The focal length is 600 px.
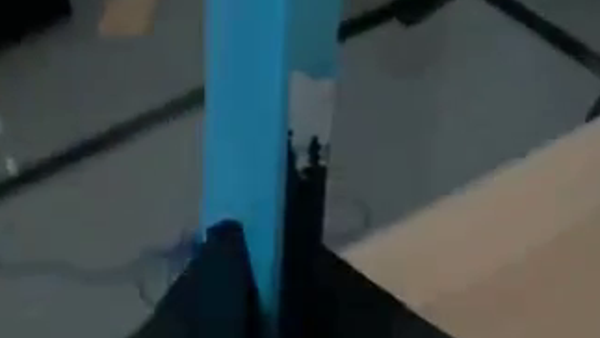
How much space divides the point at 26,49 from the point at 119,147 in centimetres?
61.3

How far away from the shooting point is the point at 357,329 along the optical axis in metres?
0.07

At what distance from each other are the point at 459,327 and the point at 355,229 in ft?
3.63

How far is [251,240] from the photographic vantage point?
9.2 centimetres

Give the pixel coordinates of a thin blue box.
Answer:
[268,17]

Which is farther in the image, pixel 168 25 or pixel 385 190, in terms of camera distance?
pixel 168 25

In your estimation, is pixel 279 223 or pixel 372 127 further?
pixel 372 127

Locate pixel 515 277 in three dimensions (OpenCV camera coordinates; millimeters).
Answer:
(109, 56, 333)

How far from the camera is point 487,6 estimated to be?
1948 millimetres

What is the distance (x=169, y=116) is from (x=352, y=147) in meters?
0.51

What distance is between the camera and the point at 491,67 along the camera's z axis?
69.31 inches

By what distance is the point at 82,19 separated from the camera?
6.515ft

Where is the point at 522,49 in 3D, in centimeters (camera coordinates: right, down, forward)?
(62.0, -34.2, 181.0)

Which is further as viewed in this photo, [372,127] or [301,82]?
[372,127]

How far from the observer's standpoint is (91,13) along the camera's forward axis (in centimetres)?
201.0

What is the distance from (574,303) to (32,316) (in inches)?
47.52

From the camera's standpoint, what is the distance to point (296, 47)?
73 millimetres

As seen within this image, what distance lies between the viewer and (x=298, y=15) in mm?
72
